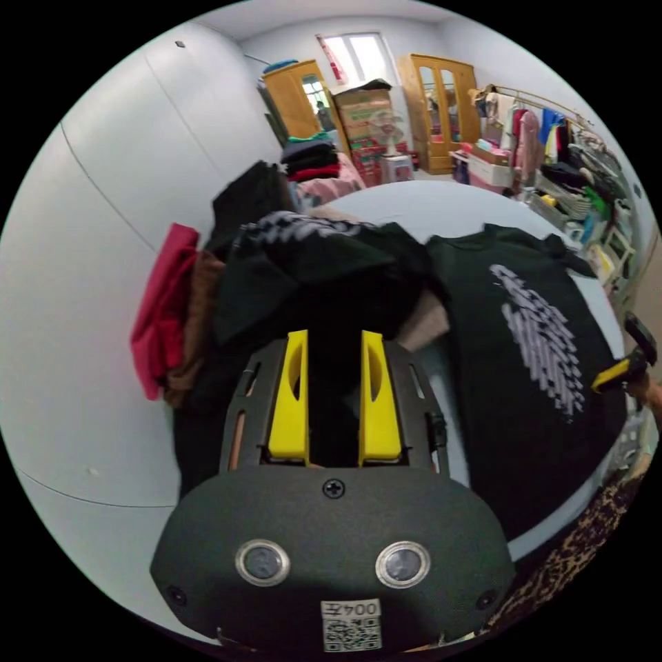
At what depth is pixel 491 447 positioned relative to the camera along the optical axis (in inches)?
9.15

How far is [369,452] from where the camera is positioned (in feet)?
0.203

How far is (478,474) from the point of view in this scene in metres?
0.220

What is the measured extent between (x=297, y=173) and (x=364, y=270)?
141.4 centimetres

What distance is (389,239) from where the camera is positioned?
0.305 m

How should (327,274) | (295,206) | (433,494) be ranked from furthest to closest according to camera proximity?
(295,206)
(327,274)
(433,494)

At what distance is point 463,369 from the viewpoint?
0.310 m

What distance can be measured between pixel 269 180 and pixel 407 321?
0.493 m

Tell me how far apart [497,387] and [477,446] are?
0.112m

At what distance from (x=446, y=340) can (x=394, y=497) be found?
1.214ft

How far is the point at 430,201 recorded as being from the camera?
573 mm

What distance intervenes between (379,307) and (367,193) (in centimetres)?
75.0

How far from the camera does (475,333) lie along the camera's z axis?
330 mm

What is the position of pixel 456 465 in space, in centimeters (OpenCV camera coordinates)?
(20.9, 21.5, 24.3)

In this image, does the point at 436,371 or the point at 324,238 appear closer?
the point at 324,238

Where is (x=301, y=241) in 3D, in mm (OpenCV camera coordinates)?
(-43, -132, 249)

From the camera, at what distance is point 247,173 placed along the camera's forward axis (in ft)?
1.394

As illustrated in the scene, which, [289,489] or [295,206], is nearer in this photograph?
[289,489]

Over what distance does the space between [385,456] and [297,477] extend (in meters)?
0.032

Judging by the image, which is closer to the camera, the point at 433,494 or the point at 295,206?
the point at 433,494

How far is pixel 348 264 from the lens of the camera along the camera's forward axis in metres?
0.237

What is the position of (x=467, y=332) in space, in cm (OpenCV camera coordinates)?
(27.2, -0.9, 33.6)

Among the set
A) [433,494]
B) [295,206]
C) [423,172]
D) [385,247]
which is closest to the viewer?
[433,494]
